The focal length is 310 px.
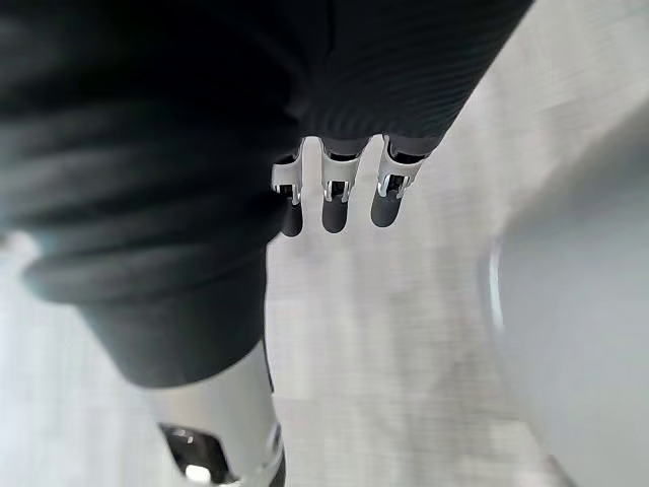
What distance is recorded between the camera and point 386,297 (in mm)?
627

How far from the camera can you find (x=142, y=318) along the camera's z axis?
56mm

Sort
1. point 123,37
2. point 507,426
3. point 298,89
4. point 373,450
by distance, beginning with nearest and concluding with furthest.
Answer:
1. point 123,37
2. point 298,89
3. point 507,426
4. point 373,450

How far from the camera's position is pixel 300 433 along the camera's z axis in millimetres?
680

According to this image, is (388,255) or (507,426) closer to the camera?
(507,426)

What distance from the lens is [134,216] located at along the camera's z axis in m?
0.050

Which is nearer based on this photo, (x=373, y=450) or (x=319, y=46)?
(x=319, y=46)

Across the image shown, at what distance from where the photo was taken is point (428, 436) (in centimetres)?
54.7

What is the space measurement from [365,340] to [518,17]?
0.617 m

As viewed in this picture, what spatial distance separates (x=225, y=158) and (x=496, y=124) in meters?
0.667

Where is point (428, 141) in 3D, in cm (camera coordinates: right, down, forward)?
(4.1, -4.2, 11.3)

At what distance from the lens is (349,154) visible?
0.132m

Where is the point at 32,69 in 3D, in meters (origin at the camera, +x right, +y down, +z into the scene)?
(-0.038, -0.025, 0.040)

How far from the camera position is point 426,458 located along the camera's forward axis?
544mm

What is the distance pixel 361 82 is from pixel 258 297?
0.180ft

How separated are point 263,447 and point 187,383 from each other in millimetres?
28

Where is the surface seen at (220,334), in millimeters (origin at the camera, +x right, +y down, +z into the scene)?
(-19, 16, 61)

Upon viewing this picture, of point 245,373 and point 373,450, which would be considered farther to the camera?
point 373,450

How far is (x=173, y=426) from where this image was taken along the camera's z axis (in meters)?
0.065

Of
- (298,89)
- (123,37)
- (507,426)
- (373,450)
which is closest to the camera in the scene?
(123,37)

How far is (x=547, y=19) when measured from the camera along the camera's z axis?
0.556 metres

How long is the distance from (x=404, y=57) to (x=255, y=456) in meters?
0.096
